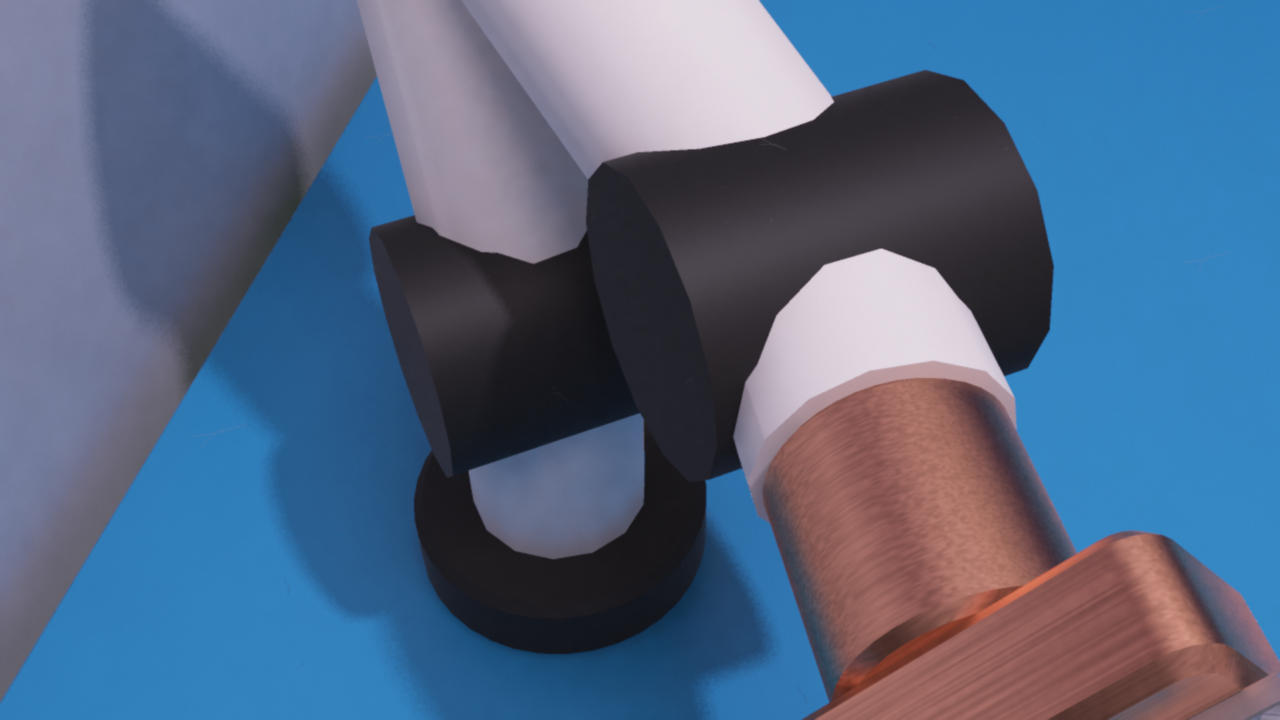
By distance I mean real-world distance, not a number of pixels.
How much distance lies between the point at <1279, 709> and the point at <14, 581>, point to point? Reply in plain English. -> My estimate is 20.5 inches.
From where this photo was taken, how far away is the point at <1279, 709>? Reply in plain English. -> The point at <1279, 709> sits about 11.1 inches away.
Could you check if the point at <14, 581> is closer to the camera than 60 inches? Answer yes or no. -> yes
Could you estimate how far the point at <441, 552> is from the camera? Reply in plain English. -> The point at <441, 552> sits about 23.6 inches away.
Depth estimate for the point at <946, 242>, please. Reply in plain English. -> Its depth is about 15.3 inches.
